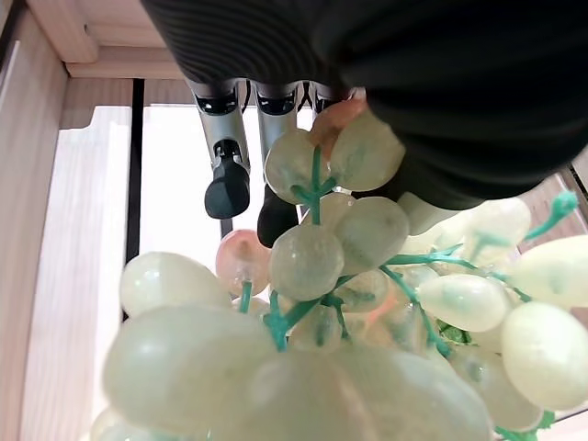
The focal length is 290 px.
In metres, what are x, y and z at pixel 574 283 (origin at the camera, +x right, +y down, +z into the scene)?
(0.086, 0.014, 0.090)

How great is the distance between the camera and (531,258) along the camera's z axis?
0.320 feet

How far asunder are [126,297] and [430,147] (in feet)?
0.274

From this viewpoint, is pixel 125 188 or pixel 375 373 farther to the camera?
pixel 125 188

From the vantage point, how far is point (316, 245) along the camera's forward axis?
0.238 feet

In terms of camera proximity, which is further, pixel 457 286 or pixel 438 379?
pixel 457 286

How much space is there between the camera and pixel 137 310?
0.076 meters

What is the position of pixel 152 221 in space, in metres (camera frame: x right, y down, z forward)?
(-0.118, -0.013, 0.232)

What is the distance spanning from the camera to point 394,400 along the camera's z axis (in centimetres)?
6.8

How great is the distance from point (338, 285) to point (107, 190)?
229mm

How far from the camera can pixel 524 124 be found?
0.047 metres

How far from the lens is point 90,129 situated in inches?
9.84

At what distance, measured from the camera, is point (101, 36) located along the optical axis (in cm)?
25.8

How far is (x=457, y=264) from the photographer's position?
10.7cm

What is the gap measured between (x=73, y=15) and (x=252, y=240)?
10.49 inches
